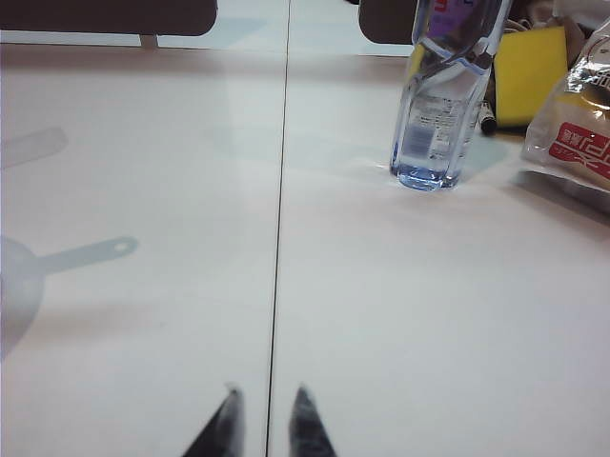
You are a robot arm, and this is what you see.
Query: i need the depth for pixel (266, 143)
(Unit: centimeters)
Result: 42.5
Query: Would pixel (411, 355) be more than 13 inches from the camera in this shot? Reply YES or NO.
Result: NO
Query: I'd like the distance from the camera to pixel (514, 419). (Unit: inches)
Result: 8.4
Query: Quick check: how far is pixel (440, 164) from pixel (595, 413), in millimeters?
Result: 205
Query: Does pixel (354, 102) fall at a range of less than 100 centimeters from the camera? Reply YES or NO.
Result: YES
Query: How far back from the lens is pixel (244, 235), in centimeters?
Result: 31.4
